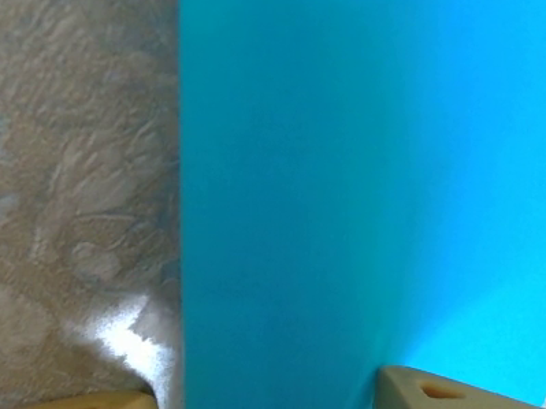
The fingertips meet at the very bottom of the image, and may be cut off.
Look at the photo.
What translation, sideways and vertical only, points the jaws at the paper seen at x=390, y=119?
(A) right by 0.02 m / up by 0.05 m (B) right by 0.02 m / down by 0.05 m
A
